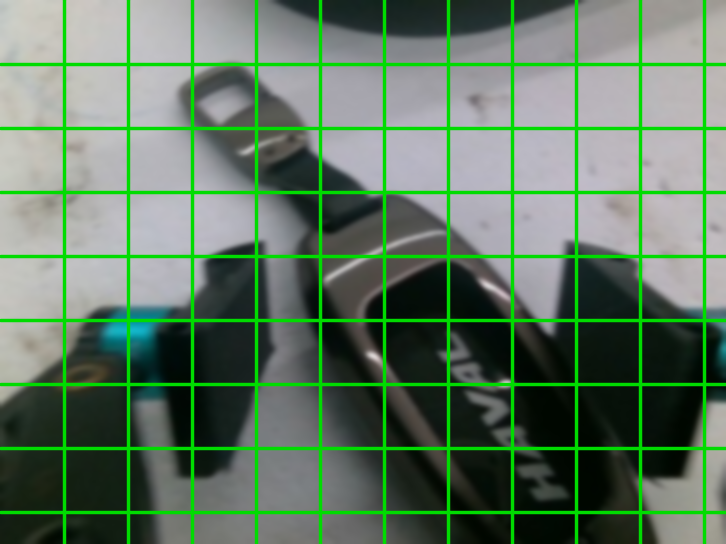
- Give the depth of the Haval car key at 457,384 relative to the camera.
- Around 10.0 cm.
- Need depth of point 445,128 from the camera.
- The depth is 14.3 cm.
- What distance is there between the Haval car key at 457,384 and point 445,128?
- Around 7.8 cm.
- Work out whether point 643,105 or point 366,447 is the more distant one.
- Point 643,105 is farther.
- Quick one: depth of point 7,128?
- The depth is 13.7 cm.
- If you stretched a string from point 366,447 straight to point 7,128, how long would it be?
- It comes to 13.0 cm.
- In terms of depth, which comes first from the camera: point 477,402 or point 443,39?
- Point 477,402 is closest.
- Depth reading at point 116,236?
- 12.3 cm, roughly.
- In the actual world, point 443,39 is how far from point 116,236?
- approx 11.7 cm
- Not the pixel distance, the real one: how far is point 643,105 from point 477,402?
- 11.4 cm
